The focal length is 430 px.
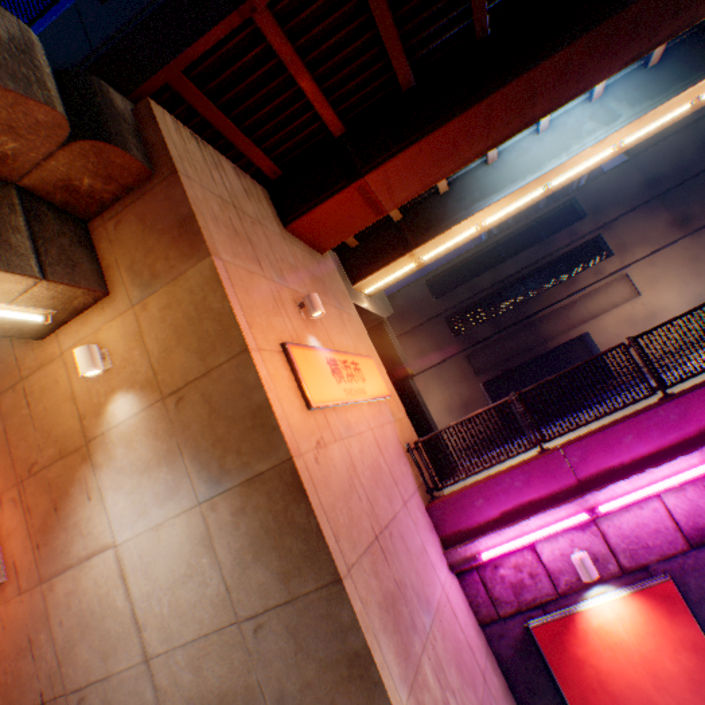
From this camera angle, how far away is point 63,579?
659cm

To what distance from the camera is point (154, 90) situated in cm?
699

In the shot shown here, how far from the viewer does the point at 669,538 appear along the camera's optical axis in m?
7.55

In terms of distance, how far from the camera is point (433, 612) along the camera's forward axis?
275 inches

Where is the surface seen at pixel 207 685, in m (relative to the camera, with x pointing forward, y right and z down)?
(5.68, -1.77, 4.09)

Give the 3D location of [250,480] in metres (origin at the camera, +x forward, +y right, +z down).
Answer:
(5.65, -1.28, 1.61)

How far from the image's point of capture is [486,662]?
313 inches

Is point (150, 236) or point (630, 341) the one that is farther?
point (630, 341)

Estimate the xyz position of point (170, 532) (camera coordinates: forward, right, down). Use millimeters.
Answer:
(6017, -2415, 2371)

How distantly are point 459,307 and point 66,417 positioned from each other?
25783 millimetres

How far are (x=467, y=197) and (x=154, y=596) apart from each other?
13051 mm

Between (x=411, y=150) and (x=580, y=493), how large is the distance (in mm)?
7633

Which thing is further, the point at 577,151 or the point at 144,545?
the point at 577,151

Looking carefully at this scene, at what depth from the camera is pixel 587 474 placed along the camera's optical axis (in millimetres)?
8070

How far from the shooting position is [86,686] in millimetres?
6317

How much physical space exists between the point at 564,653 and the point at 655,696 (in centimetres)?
146

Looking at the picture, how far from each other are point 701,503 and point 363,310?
1045 cm

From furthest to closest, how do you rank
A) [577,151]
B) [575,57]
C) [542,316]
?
[542,316], [577,151], [575,57]

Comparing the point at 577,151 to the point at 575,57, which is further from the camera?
the point at 577,151

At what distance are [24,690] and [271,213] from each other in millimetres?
8864

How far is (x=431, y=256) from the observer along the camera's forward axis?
15527 millimetres

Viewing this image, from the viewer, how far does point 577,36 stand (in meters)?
7.81

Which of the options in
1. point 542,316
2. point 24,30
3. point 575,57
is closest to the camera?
point 24,30
